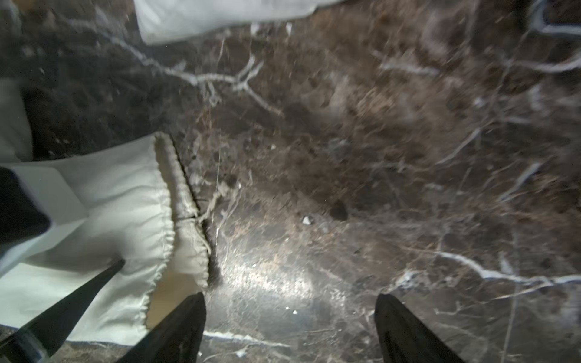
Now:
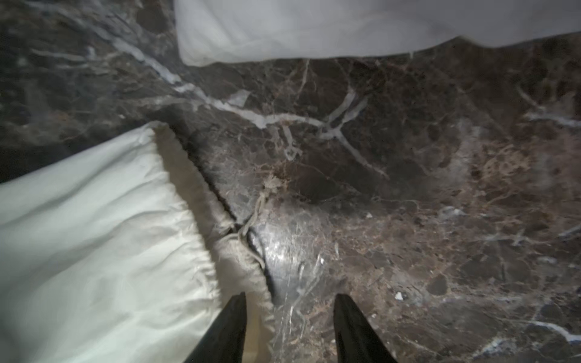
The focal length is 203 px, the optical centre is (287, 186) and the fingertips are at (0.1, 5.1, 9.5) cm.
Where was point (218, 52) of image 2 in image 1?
[160, 31]
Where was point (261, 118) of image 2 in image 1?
[194, 78]
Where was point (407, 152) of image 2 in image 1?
[295, 97]
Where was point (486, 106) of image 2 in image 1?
[348, 62]
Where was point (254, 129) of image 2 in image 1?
[190, 86]
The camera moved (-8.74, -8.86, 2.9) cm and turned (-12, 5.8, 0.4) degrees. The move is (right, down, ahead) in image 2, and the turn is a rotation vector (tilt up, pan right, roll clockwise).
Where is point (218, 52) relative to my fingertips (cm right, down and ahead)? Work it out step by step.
Same point in image 1: (160, 31)
Lens distortion: small
Without the rotation = (160, 31) rotated by (12, -5.8, -0.4) degrees = (92, -69)
Parallax in x = 92 - 218 = -126 px
Pixels from centre = 92 - 287 = -195 px
Depth = (focal length × move right - pixels from centre × move ahead) / parallax = (203 × (-8.74) - (-195) × 2.9) / (-126) = (-1774.22 - (-565.5)) / (-126) = -1208.72 / (-126) = 9.6 cm
Right of the camera ≈ -3.3 cm
Down from the camera ≈ -5.9 cm
Offset = (right, down, depth) - fingertips = (-3.3, -5.9, 9.6) - (0.1, 5.1, 9.5) = (-3.4, -11.0, 0.1) cm
Between the fingers? no
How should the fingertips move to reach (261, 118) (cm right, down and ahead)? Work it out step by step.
Same point in image 1: (194, 78)
Lens distortion: small
Without the rotation = (194, 78) rotated by (12, -5.8, -0.4) degrees = (149, 7)
Parallax in x = 149 - 261 = -112 px
Pixels from centre = 149 - 287 = -138 px
Depth = (focal length × move right - pixels from centre × move ahead) / parallax = (203 × (-8.74) - (-138) × 2.9) / (-112) = (-1774.22 - (-400.2)) / (-112) = -1374.02 / (-112) = 12.3 cm
Right of the camera ≈ -1.6 cm
Down from the camera ≈ -3.8 cm
Offset = (right, down, depth) - fingertips = (-1.6, -3.8, 12.3) - (0.1, 5.1, 9.5) = (-1.7, -8.9, 2.8) cm
Between the fingers? no
